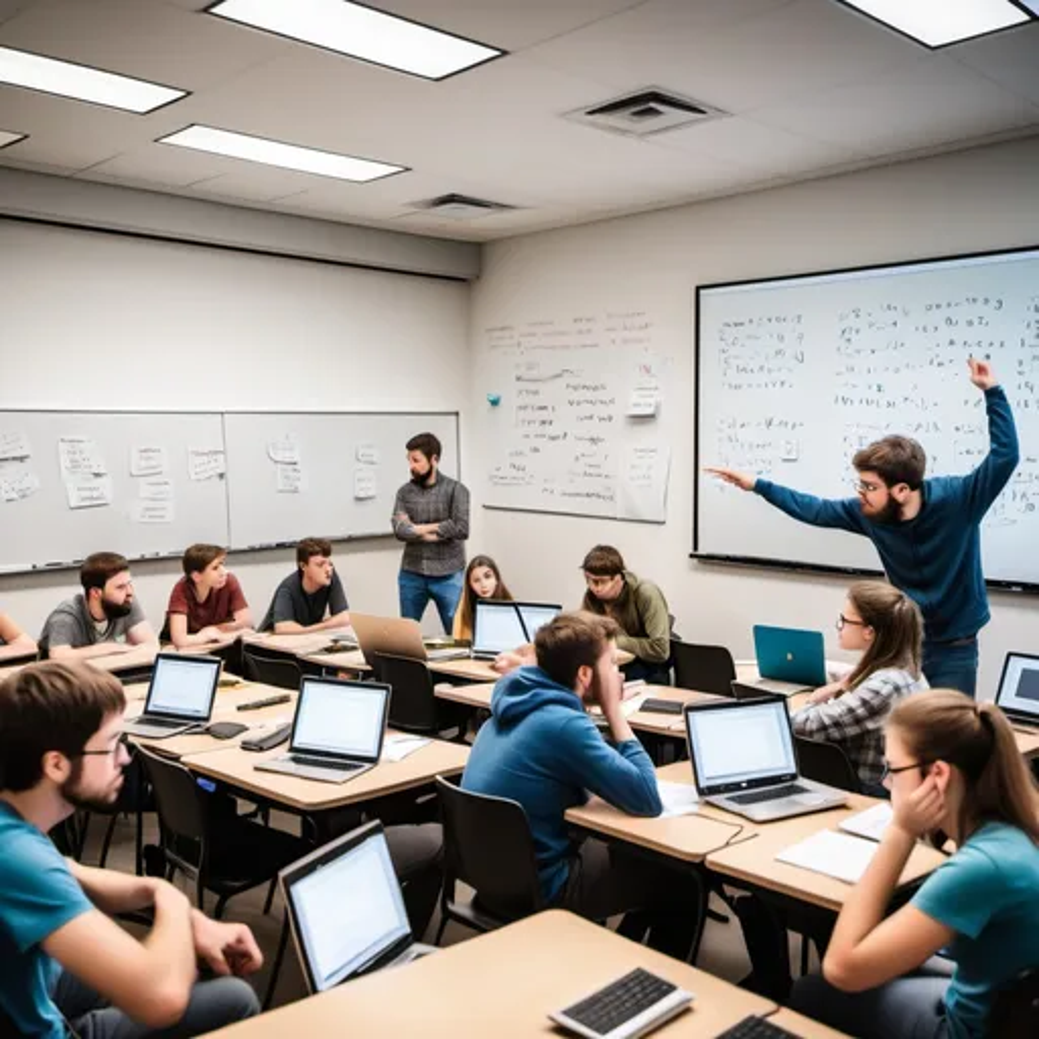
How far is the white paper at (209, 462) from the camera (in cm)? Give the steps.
Edges: (188, 464), (225, 464)
Real size ≈ 23.0 cm
Size in pixels = 225 - 188 = 37 px
Focal length ≈ 1060 px
Depth = focal length * real size / size in pixels = 1060 * 23.0 / 37 = 658.9 cm
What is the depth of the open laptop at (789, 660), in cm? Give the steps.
Edges: (755, 656), (824, 656)
Real size ≈ 27.4 cm
Size in pixels = 824 - 755 = 69 px
Depth = focal length * real size / size in pixels = 1060 * 27.4 / 69 = 420.9 cm
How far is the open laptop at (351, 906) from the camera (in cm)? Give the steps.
Edges: (358, 827), (358, 976)
Real size ≈ 28.4 cm
Size in pixels = 976 - 827 = 149 px
Depth = focal length * real size / size in pixels = 1060 * 28.4 / 149 = 202.0 cm
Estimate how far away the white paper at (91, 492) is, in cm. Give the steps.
Edges: (66, 492), (112, 492)
Real size ≈ 26.1 cm
Size in pixels = 112 - 66 = 46 px
Depth = focal length * real size / size in pixels = 1060 * 26.1 / 46 = 601.4 cm
